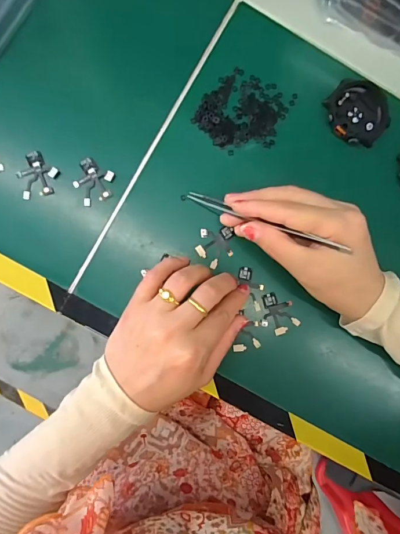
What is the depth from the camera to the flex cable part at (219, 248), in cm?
28.8
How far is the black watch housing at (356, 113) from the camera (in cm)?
29.6
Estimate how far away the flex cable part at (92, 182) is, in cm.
28.3
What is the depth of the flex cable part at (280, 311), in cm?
29.3
